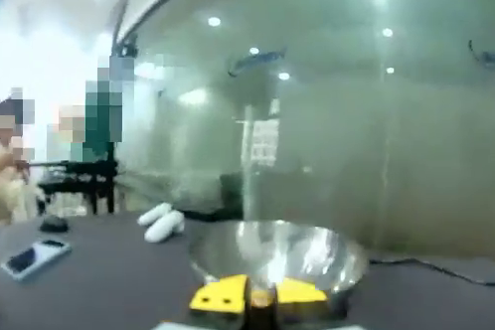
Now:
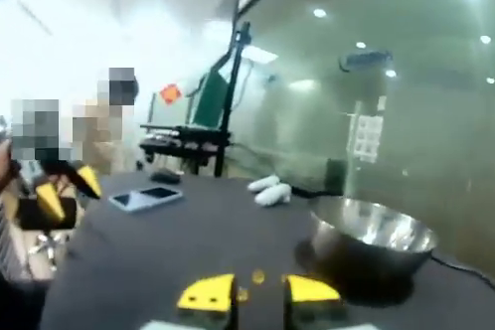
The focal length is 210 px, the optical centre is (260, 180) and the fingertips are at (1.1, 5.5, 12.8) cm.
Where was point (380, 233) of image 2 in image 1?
[290, 256]
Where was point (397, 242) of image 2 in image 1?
[312, 265]
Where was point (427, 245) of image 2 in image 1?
[354, 264]
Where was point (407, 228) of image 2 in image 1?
[321, 246]
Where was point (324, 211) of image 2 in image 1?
[213, 248]
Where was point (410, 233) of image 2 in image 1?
[326, 253]
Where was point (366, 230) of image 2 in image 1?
[272, 253]
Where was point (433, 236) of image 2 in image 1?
[360, 251]
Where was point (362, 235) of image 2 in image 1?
[268, 260]
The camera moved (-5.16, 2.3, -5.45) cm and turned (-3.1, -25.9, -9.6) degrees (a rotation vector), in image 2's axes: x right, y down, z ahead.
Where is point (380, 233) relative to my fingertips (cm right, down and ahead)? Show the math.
Match in image 1: (290, 256)
Lens distortion: too large to triangulate
Depth ≈ 30.2 cm
Right of the camera ≈ 19.9 cm
Down from the camera ≈ 8.8 cm
From the fingertips = (right, down, depth) − fingertips = (19.9, 8.8, 30.2) − (1.1, 5.5, 12.8) = (18.8, 3.3, 17.4) cm
Would the fingertips close on that exact spot? no
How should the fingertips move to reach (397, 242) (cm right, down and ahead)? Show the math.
Match in image 1: (312, 265)
Lens distortion: too large to triangulate
Depth ≈ 26.9 cm
Right of the camera ≈ 21.4 cm
Down from the camera ≈ 9.6 cm
From the fingertips = (right, down, depth) − fingertips = (21.4, 9.6, 26.9) − (1.1, 5.5, 12.8) = (20.3, 4.1, 14.1) cm
Would the fingertips close on that exact spot? no
